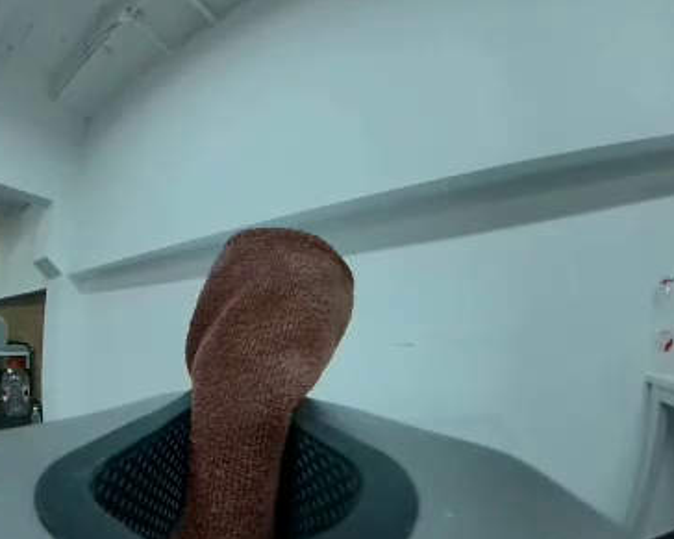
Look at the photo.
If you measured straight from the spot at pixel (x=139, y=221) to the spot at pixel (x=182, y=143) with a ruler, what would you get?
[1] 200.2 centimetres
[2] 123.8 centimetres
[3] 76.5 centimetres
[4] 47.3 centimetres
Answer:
4
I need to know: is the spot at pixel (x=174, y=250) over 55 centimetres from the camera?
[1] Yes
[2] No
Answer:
1
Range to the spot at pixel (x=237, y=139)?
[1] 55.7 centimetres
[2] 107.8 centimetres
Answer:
2
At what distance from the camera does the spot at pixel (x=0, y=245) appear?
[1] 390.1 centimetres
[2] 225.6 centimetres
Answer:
2
